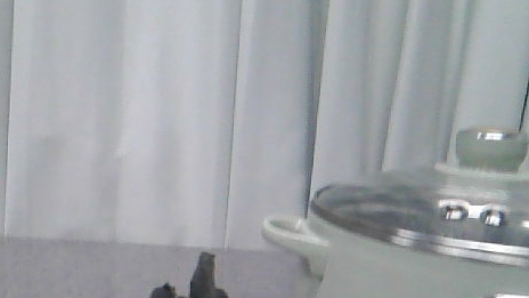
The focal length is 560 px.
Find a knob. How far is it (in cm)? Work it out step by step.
Position in the image: (486, 149)
Edges: (489, 170), (493, 128)
Apparent size = √((493 − 489)² + (170 − 128)²) = 42 px
True size ≈ 2.9 cm
Depth = focal length × true size / apparent size = 560 × 2.9 / 42 = 38.7 cm
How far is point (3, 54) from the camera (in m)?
0.74
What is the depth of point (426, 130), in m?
0.79
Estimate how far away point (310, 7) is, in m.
0.75
